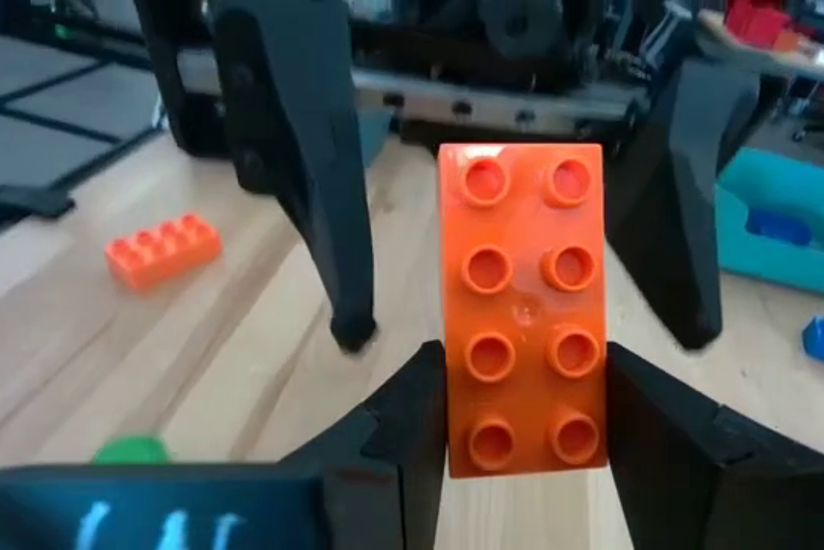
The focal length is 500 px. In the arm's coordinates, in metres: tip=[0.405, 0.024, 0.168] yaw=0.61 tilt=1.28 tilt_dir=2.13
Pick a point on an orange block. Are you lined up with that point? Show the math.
Orange block: at (522, 228)
Going straight down, the gripper lands at: (520, 363)
Offset right in the image ≈ -0.006 m
Offset up in the image ≈ 0.008 m
Image right, in the arm's axes = (cos(yaw), sin(yaw)) = (cos(0.61), sin(0.61)) = (0.820, 0.573)
Image up, in the arm's axes = (-sin(yaw), cos(yaw)) = (-0.573, 0.820)
Move = offset right * image right + offset up * image up = -0.006 * (0.820, 0.573) + 0.008 * (-0.573, 0.820) = (-0.010, 0.003) m
Goal = tip + move = (0.405, 0.024) + (-0.010, 0.003) = (0.395, 0.027) m
Length of the move = sqrt((-0.010)^2 + 0.003^2) = 0.010 m
Lined up (within 0.02 m)? 0.010 < 0.02, so yes
